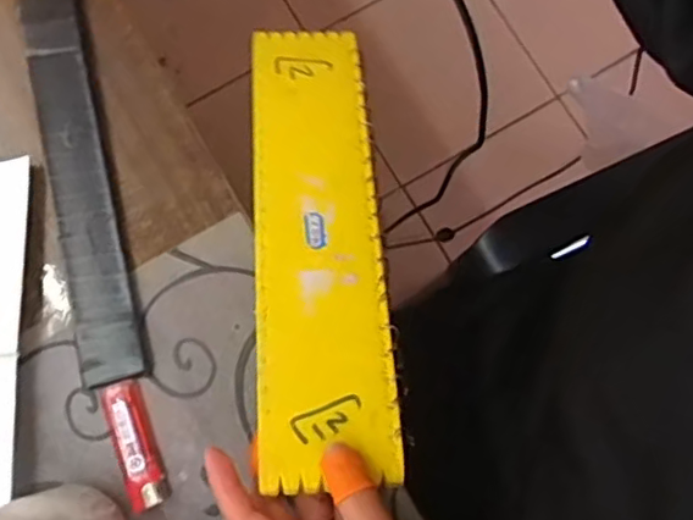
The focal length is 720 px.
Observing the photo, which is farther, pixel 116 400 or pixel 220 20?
pixel 220 20

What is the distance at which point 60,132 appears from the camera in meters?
0.490

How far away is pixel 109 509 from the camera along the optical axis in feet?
1.406

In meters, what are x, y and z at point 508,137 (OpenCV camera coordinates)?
(0.279, -0.212, 1.244)

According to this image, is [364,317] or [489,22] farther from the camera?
[489,22]

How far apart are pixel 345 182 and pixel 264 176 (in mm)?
57

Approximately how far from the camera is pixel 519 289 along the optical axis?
1.778 feet

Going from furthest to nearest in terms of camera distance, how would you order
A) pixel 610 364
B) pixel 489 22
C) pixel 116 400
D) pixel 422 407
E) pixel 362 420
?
pixel 489 22
pixel 422 407
pixel 116 400
pixel 362 420
pixel 610 364

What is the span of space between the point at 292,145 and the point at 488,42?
785mm

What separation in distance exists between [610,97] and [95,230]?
45.7 centimetres

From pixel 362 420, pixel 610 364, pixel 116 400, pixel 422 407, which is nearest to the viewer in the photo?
pixel 610 364

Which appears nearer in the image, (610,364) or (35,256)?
(610,364)

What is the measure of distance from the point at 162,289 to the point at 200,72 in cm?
84.1

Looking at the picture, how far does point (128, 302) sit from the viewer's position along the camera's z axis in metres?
0.472

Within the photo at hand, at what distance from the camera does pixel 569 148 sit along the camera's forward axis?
3.989 feet

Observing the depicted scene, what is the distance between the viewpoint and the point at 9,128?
0.503m

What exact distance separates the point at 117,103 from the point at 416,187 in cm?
72.8

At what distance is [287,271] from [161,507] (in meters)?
0.169

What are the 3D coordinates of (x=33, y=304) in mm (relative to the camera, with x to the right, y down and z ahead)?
(-208, 30, 477)

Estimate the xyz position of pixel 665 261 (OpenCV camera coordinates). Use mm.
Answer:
(125, 1, 283)

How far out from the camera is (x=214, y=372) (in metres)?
0.471

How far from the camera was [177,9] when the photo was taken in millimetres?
1243

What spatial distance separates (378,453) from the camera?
0.407 metres
